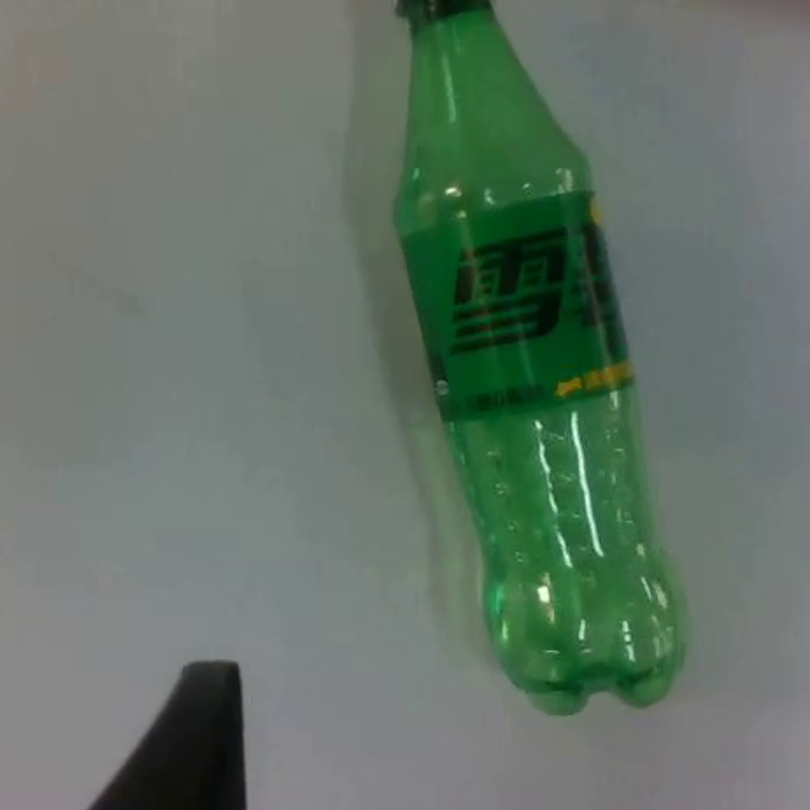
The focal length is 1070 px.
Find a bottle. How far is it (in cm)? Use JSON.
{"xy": [498, 220], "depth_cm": 31.7}
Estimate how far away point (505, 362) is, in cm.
31.8
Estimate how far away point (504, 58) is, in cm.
33.3
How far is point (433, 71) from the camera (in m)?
0.336
